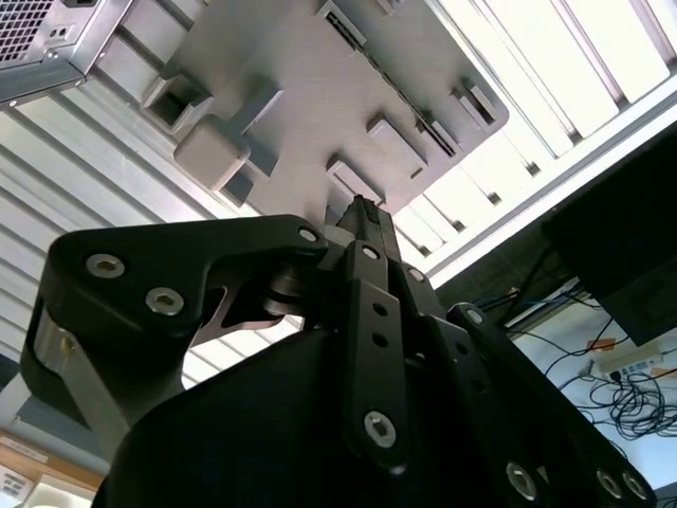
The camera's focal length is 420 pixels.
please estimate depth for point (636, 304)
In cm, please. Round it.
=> around 101 centimetres
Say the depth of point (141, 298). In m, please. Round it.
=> around 0.08 metres
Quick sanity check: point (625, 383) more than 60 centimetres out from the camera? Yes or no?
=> yes
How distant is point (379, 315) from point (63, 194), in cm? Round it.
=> around 40 centimetres
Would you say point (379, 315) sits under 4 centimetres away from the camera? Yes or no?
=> no
